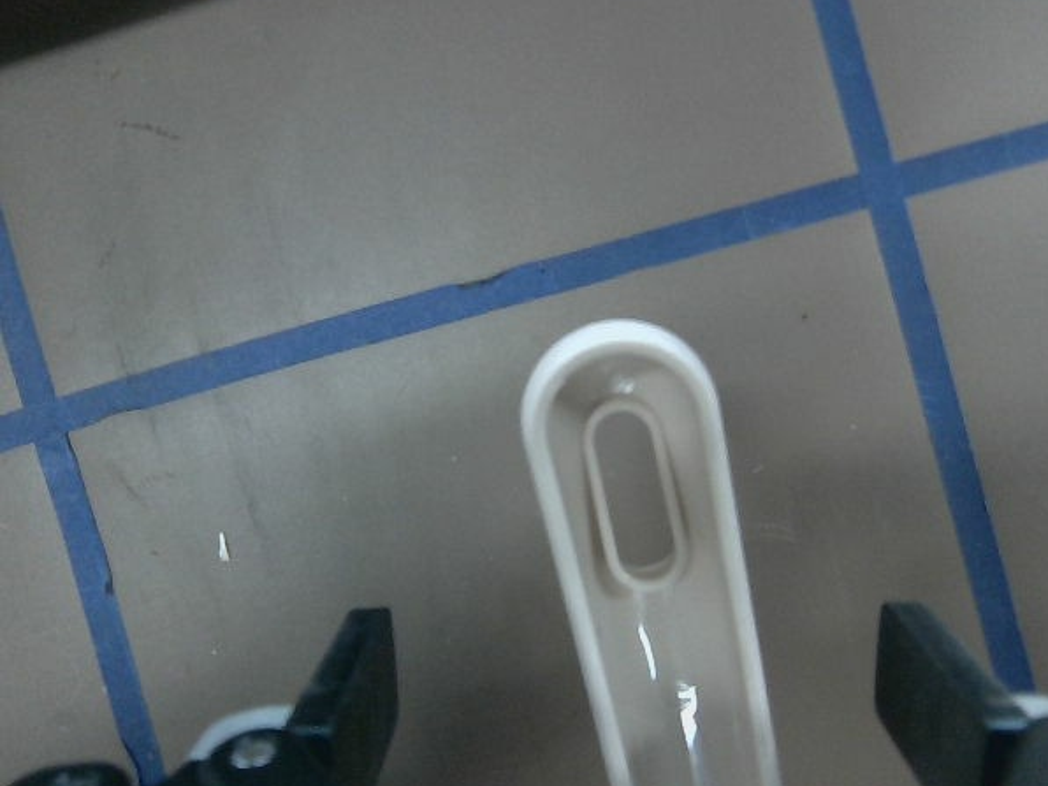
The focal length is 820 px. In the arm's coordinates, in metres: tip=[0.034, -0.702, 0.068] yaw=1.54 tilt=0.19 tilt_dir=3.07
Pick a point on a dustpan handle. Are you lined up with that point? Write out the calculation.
Dustpan handle: pixel (642, 524)
Going straight down, the gripper lands at: (622, 552)
Offset right in the image ≈ 0.005 m
Offset up in the image ≈ 0.007 m
Image right, in the arm's axes = (cos(yaw), sin(yaw)) = (cos(1.54), sin(1.54)) = (0.031, 1.000)
Image up, in the arm's axes = (-sin(yaw), cos(yaw)) = (-1.000, 0.031)
Move = offset right × image right + offset up × image up = 0.005 × (0.031, 1.000) + 0.007 × (-1.000, 0.031) = (-0.007, 0.005) m
New position = tip + move = (0.034, -0.702) + (-0.007, 0.005) = (0.027, -0.697) m
Distance to move = √((-0.007)² + 0.005²) = 0.009 m
Lined up (within 0.02 m)? 0.009 < 0.02, so yes
